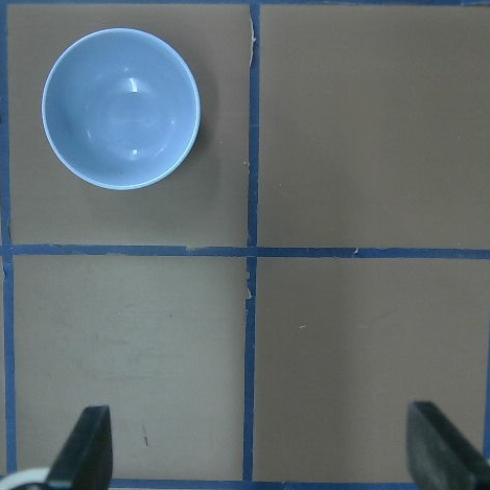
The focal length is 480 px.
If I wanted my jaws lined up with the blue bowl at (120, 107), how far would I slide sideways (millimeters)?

left by 106 millimeters

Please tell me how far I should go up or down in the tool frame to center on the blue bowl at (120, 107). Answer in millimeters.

up by 149 millimeters

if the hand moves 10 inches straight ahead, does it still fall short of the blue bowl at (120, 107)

yep

